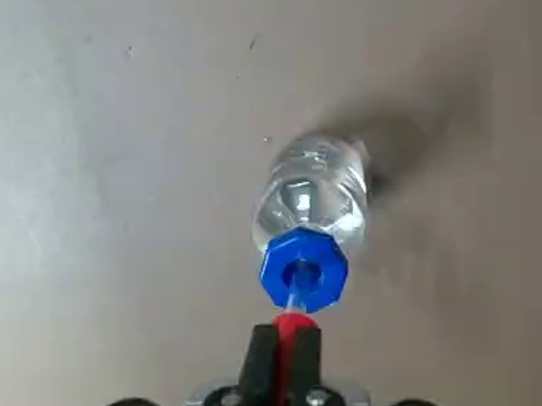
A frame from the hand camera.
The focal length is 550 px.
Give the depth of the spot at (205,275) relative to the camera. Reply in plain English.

Looking through the camera, the spot at (205,275) is about 35.4 cm away.

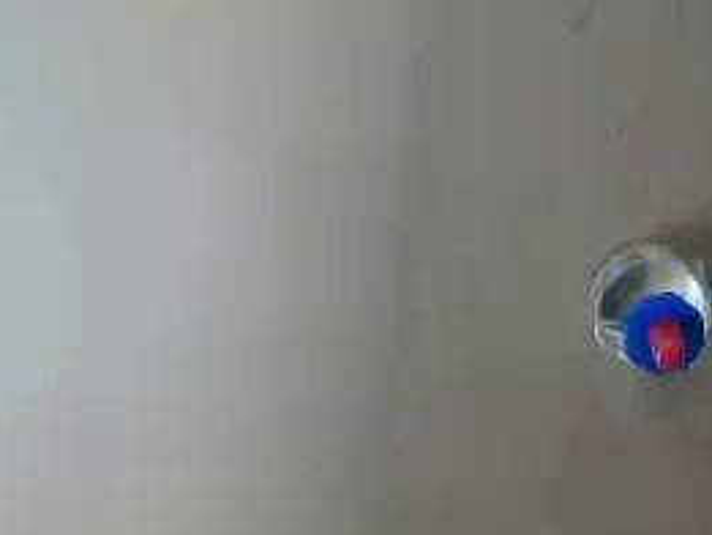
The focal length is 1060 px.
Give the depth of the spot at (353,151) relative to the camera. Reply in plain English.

Looking through the camera, the spot at (353,151) is about 56.0 cm away.

